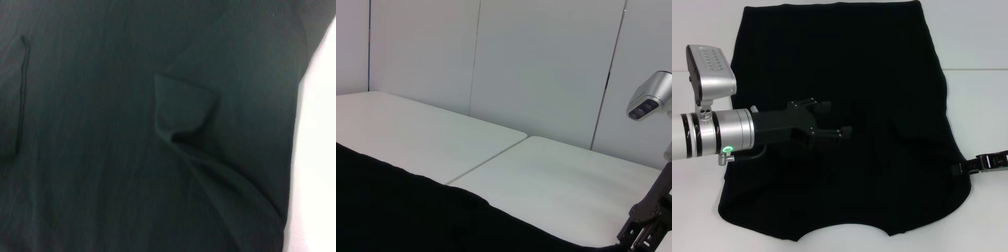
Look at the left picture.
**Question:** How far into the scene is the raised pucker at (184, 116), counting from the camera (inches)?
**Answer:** 10.3 inches or so.

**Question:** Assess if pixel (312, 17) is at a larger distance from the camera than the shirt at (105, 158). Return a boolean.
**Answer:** False

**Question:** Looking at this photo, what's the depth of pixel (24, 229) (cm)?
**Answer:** Looks like 30.4 centimetres.

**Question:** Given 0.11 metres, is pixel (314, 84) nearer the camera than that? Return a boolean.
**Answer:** False

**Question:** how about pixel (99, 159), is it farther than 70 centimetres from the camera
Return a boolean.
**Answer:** False

